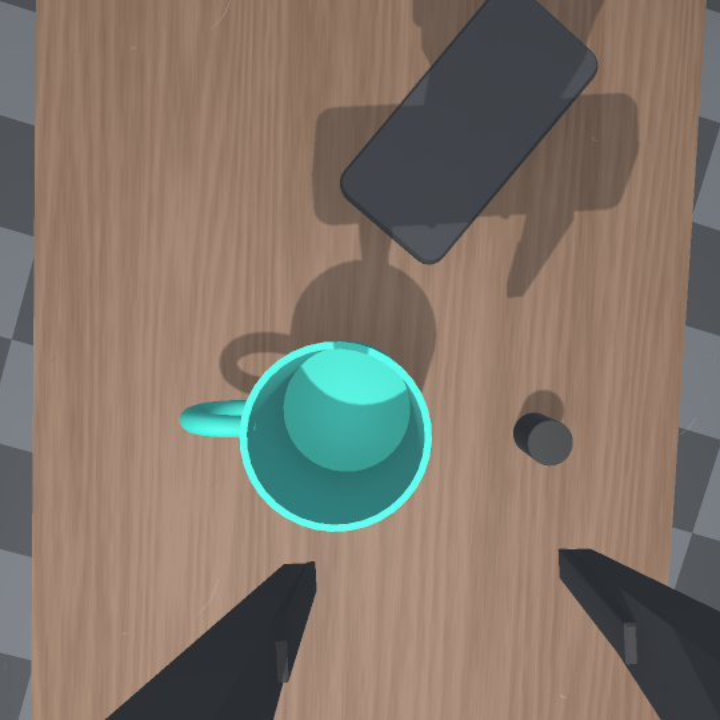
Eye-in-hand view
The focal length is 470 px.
[request] Along the line the hand is pointing, how far ahead of the fingertips does the cylinder lie?
[reply] 132 millimeters.
[request] Is the surface at (12, 112) right of the gripper or left of it?
[reply] Left.
[request] Could you tell me how far to the left or right the phone is from the fingers?
[reply] 32 millimeters to the right.
[request] Do I correct left or right to get aligned with the mug?
[reply] Left.
[request] For the TCP to reach the surface at (68, 55), what translation is needed in the TCP frame?
[reply] 191 millimeters to the left / 224 millimeters up / 143 millimeters forward.
[request] I want to know the distance between the gripper fingertips and the surface at (87, 466).
[reply] 241 millimeters.
[request] For alignment with the cylinder, would you move the gripper left or right?
[reply] Right.
[request] How far ahead, along the approach direction, is the phone from the gripper fingers?
[reply] 143 millimeters.
